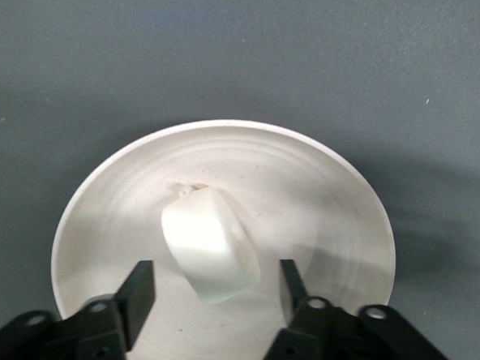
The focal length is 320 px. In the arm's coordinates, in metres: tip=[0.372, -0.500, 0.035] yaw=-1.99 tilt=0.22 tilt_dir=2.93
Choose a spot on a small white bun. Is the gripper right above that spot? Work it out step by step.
Small white bun: at (210, 245)
Spot straight below the gripper: (217, 281)
Offset right in the picture ≈ -0.003 m
Offset up in the picture ≈ 0.022 m
Picture right, in the arm's axes = (cos(yaw), sin(yaw)) = (cos(-1.99), sin(-1.99)) = (-0.407, -0.913)
Picture up, in the arm's axes = (-sin(yaw), cos(yaw)) = (0.913, -0.407)
Move = offset right × picture right + offset up × picture up = -0.003 × (-0.407, -0.913) + 0.022 × (0.913, -0.407) = (0.021, -0.006) m
Target = tip + move = (0.372, -0.500) + (0.021, -0.006) = (0.393, -0.506) m
Length of the move = √(0.021² + (-0.006)²) = 0.022 m
Lined up (within 0.02 m)? 0.022 ≥ 0.02, so no
